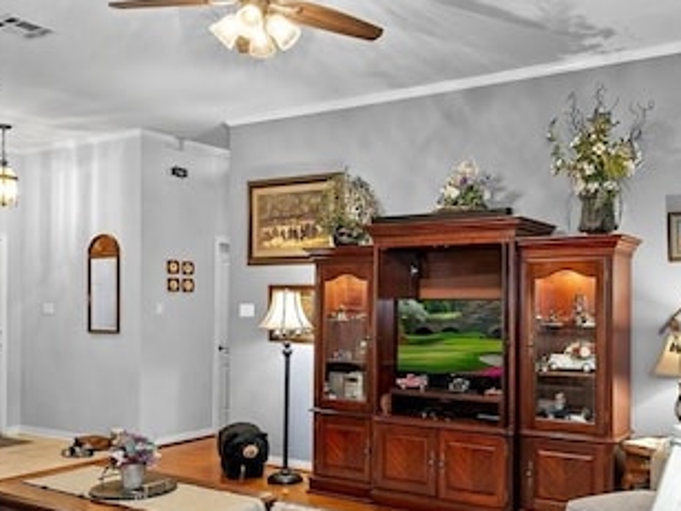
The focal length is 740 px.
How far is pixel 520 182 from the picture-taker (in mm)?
5123

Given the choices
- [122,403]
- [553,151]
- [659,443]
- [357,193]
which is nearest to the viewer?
[659,443]

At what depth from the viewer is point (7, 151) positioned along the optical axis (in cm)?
838

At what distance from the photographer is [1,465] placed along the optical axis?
21.7 feet

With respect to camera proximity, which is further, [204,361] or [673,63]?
[204,361]

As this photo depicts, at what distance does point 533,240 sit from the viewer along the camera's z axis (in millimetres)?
4513

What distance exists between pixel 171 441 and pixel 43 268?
91.8 inches

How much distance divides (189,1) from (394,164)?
109 inches

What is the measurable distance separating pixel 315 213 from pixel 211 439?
2.89m

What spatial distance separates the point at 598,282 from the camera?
432 cm

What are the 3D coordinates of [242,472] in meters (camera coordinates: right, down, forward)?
(-0.77, 1.74, 5.98)

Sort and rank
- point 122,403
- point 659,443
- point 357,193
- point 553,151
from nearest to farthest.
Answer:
1. point 659,443
2. point 553,151
3. point 357,193
4. point 122,403

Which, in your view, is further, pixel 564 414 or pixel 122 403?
pixel 122 403

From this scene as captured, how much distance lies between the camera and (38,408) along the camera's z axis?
8.06 metres

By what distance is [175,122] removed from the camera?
7.02 metres

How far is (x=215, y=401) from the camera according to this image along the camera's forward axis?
8.00 meters

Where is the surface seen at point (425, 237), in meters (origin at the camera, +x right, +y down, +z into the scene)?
(0.58, -0.12, 4.93)

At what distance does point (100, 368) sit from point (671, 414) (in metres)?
5.40

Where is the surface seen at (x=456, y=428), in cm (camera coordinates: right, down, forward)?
(76, 112, 466)

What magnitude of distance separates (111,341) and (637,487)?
5.18 meters

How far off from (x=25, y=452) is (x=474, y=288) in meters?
4.62

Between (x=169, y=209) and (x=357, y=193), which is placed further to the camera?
(x=169, y=209)

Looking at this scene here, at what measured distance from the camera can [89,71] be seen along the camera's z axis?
5.55m
